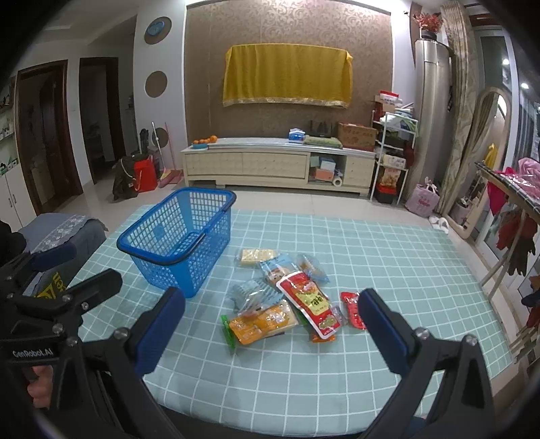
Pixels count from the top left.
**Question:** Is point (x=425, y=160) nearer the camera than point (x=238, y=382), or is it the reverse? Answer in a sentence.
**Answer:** Point (x=238, y=382) is nearer the lens.

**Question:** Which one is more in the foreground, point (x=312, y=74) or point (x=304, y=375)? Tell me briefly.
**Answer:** Point (x=304, y=375), it seems.

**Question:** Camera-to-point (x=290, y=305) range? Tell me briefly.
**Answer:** 34.7 cm, roughly.

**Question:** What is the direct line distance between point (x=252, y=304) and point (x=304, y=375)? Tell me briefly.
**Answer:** Approximately 14.6 cm.

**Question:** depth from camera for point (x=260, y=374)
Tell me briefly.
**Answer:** Estimated at 25.8 cm.

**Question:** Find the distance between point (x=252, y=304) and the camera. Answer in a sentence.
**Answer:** It's about 32.3 cm away.

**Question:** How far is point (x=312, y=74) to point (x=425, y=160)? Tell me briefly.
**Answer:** Looks like 123.0 cm.

